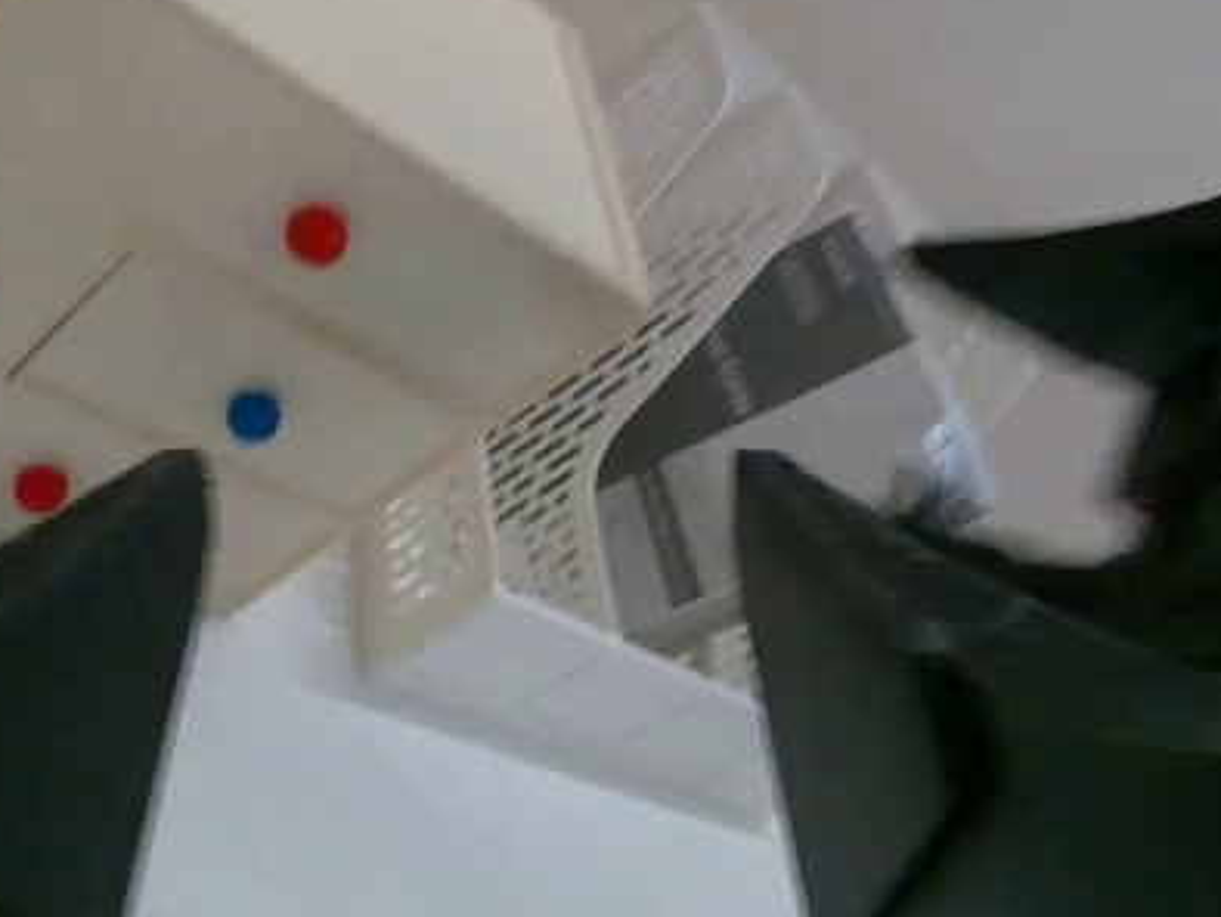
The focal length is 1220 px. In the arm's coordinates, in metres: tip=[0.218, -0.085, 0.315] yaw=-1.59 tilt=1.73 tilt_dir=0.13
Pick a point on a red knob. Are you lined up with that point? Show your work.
Red knob: at (317, 230)
Spot straight below the gripper: left of the picture
Offset right in the picture ≈ 0.029 m
Offset up in the picture ≈ 0.198 m
Picture right, in the arm's axes = (cos(yaw), sin(yaw)) = (cos(-1.59), sin(-1.59)) = (-0.019, -1.000)
Picture up, in the arm's axes = (-sin(yaw), cos(yaw)) = (1.000, -0.019)
Move = offset right × picture right + offset up × picture up = 0.029 × (-0.019, -1.000) + 0.198 × (1.000, -0.019) = (0.197, -0.033) m
Target = tip + move = (0.218, -0.085) + (0.197, -0.033) = (0.415, -0.118) m
Length of the move = √(0.197² + (-0.033)²) = 0.200 m
Lined up (within 0.02 m)? 0.200 ≥ 0.02, so no
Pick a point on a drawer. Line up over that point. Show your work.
Drawer: at (165, 348)
Spot straight below the gripper: left of the picture
Offset right in the picture ≈ 0.025 m
Offset up in the picture ≈ 0.207 m
Picture right, in the arm's axes = (cos(yaw), sin(yaw)) = (cos(-1.59), sin(-1.59)) = (-0.019, -1.000)
Picture up, in the arm's axes = (-sin(yaw), cos(yaw)) = (1.000, -0.019)
Move = offset right × picture right + offset up × picture up = 0.025 × (-0.019, -1.000) + 0.207 × (1.000, -0.019) = (0.207, -0.029) m
Target = tip + move = (0.218, -0.085) + (0.207, -0.029) = (0.425, -0.114) m
Length of the move = √(0.207² + (-0.029)²) = 0.209 m
Lined up already (within 0.02 m)? 0.209 ≥ 0.02, so no
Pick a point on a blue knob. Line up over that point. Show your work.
Blue knob: at (255, 410)
Spot straight below the gripper: left of the picture
Offset right in the picture ≈ 0.064 m
Offset up in the picture ≈ 0.209 m
Picture right, in the arm's axes = (cos(yaw), sin(yaw)) = (cos(-1.59), sin(-1.59)) = (-0.019, -1.000)
Picture up, in the arm's axes = (-sin(yaw), cos(yaw)) = (1.000, -0.019)
Move = offset right × picture right + offset up × picture up = 0.064 × (-0.019, -1.000) + 0.209 × (1.000, -0.019) = (0.208, -0.068) m
Target = tip + move = (0.218, -0.085) + (0.208, -0.068) = (0.426, -0.153) m
Length of the move = √(0.208² + (-0.068)²) = 0.219 m
Lined up already (within 0.02 m)? 0.219 ≥ 0.02, so no
